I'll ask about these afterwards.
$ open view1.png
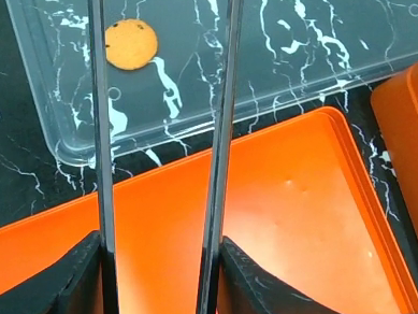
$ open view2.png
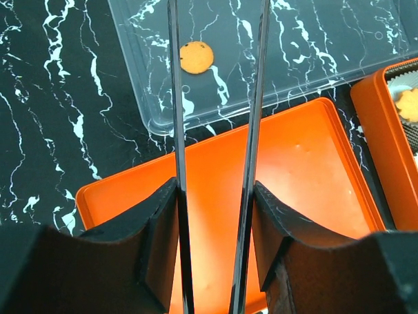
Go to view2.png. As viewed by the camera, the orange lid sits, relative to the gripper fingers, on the right.
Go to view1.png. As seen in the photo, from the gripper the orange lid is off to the right.
